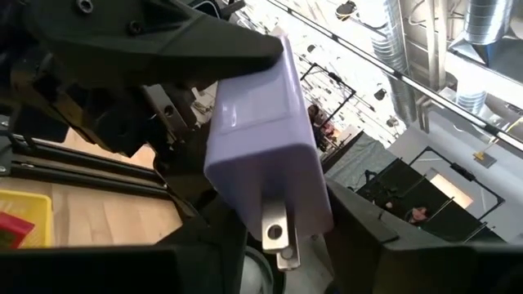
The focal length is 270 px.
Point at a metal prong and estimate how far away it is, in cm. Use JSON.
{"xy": [274, 231], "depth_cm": 7.4}
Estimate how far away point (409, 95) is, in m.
3.650
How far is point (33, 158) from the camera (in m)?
0.417
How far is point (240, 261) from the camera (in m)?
0.086
